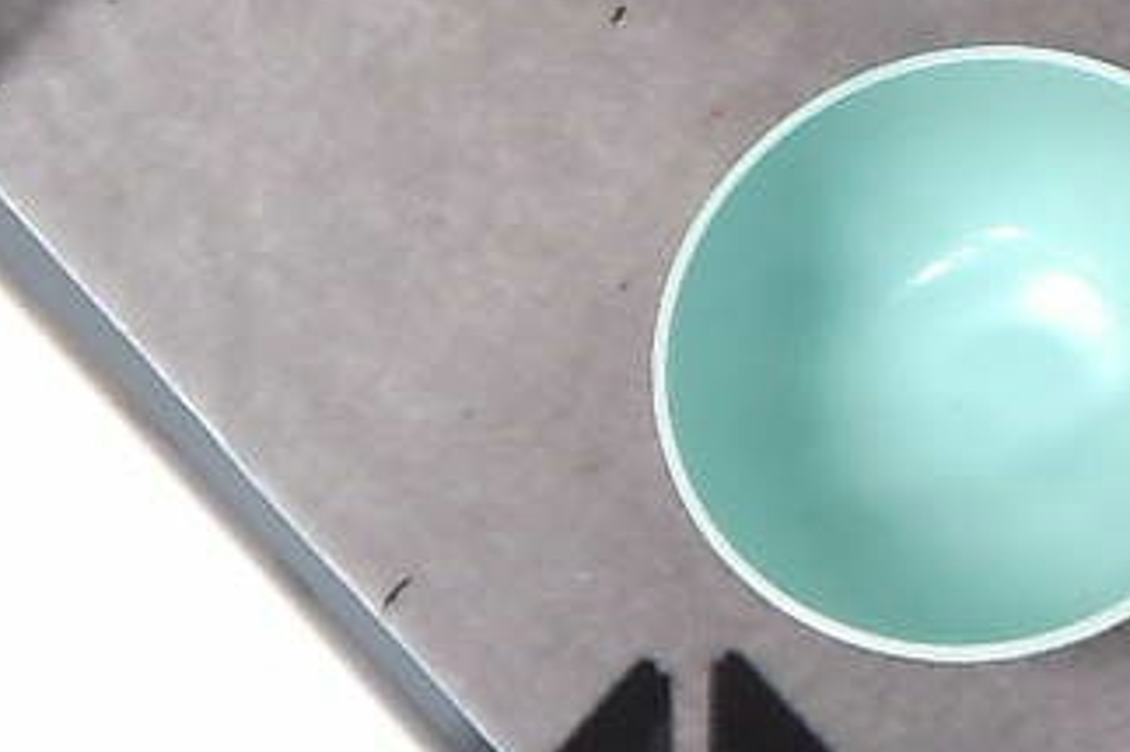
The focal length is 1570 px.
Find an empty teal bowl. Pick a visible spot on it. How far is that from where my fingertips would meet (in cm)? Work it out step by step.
Where the fingertips would meet: pixel (694, 710), depth ≈ 12.3 cm
Empty teal bowl: pixel (977, 348), depth ≈ 34.6 cm
Ahead = object depth − fingertip depth = 34.6 − 12.3 = 22.3 cm
Right of the fingertips ≈ 6.4 cm
Down from the fingertips ≈ -2.6 cm
Straight-line distance = √(ahead² + right² + down²) = √(22.3² + 6.4² + (-2.6)²) = 23.3 cm
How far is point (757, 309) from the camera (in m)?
0.329
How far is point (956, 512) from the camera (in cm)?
33.2
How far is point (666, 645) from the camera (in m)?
0.352
